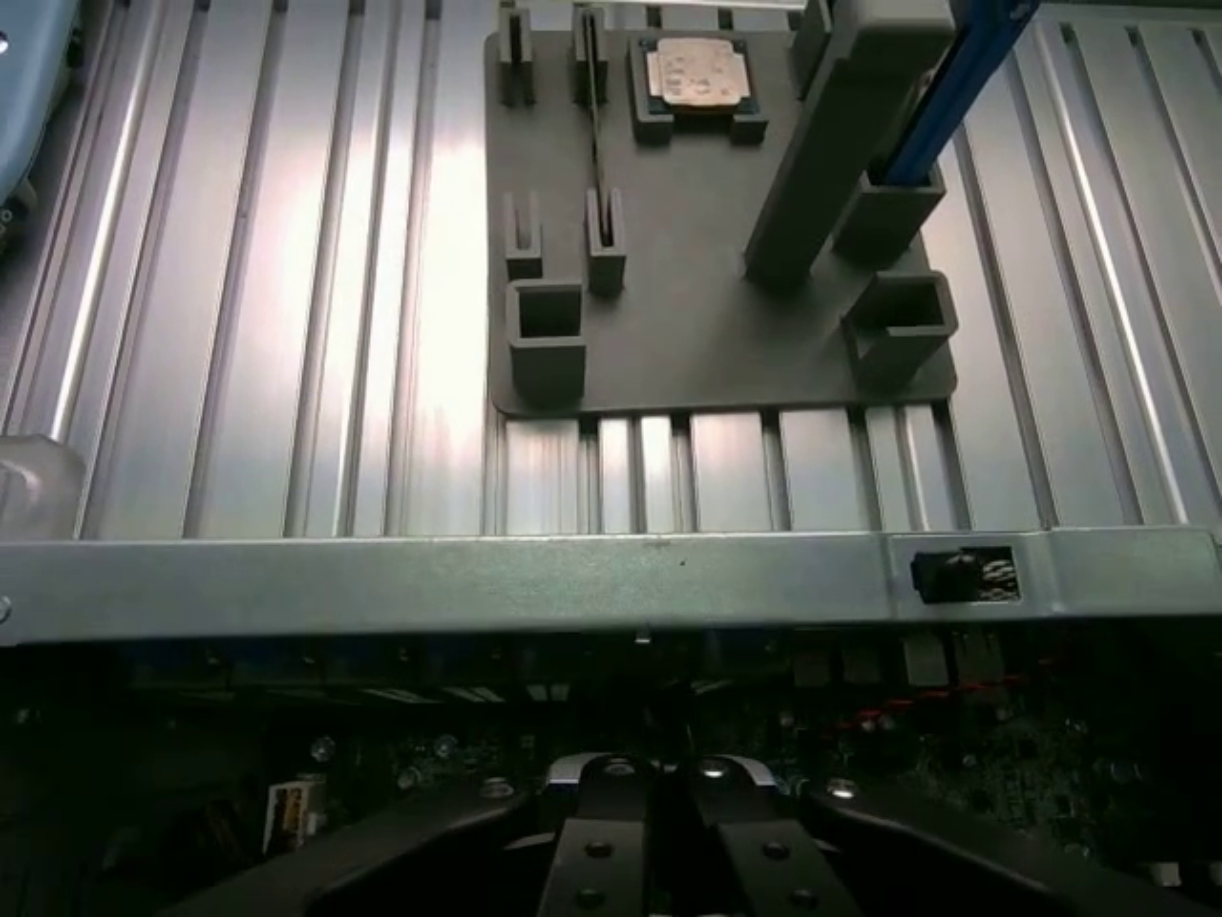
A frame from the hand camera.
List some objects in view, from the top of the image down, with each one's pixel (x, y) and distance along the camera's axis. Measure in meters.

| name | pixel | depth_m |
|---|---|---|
| blue plastic part | [991, 29] | 0.256 |
| silver CPU chip | [688, 73] | 0.372 |
| black plastic connector | [988, 574] | 0.138 |
| gray rectangular bar | [230, 589] | 0.127 |

